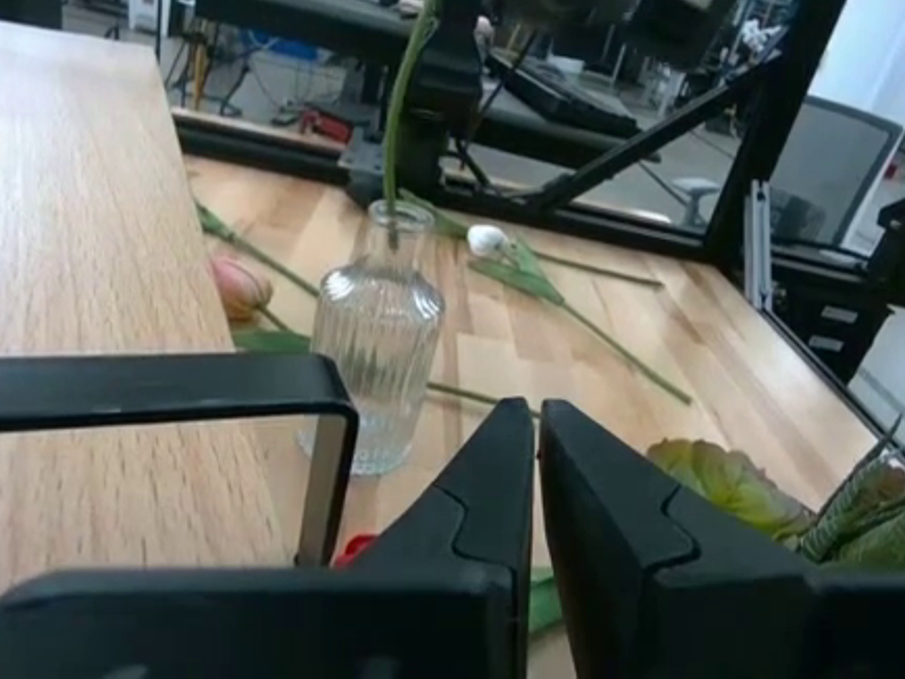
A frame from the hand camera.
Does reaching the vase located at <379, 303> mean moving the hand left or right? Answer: left
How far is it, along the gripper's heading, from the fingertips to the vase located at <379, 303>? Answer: 0.21 m
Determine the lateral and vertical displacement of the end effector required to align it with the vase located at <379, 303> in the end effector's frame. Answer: left: 0.06 m; down: 0.05 m
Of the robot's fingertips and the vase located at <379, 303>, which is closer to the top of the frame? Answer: the vase located at <379, 303>
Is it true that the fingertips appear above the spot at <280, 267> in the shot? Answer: no
